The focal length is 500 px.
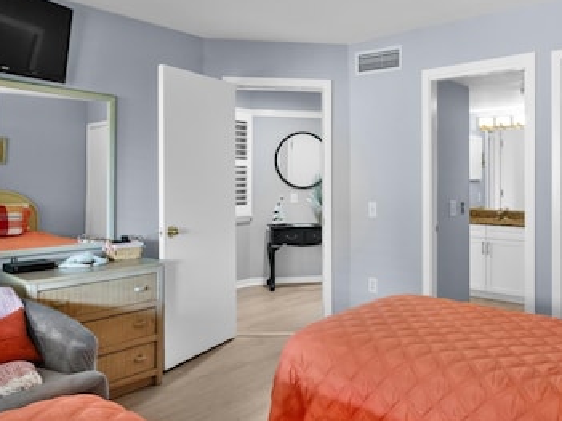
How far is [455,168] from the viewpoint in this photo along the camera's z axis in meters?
4.22

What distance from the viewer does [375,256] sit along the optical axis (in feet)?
13.2

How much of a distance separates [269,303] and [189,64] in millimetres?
2541

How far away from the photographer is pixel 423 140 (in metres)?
3.63

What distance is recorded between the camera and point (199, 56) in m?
4.10

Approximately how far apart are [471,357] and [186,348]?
237 centimetres

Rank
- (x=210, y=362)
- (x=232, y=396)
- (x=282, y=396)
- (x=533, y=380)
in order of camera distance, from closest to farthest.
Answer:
(x=533, y=380), (x=282, y=396), (x=232, y=396), (x=210, y=362)

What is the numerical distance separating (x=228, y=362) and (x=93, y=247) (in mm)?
1215

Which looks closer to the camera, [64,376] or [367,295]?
[64,376]

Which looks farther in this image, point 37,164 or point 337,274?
point 337,274

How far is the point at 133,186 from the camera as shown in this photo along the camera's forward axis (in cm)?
377

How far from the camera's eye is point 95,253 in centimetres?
353

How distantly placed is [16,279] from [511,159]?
16.4 feet

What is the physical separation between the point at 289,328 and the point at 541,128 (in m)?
2.62

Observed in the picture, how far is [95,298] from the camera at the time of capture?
310 centimetres

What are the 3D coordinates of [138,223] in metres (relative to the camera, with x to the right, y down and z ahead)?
(-1.01, 0.08, 3.80)

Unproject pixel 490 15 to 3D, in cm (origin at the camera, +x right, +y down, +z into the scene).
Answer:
(145, -136, 320)

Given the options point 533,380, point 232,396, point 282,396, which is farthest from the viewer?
point 232,396

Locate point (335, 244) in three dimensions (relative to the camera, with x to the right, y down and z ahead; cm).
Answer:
(47, 28, 416)

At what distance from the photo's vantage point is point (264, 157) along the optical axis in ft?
19.9

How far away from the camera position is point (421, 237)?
3692mm

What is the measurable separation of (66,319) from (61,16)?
1.86 meters

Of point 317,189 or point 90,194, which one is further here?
point 317,189
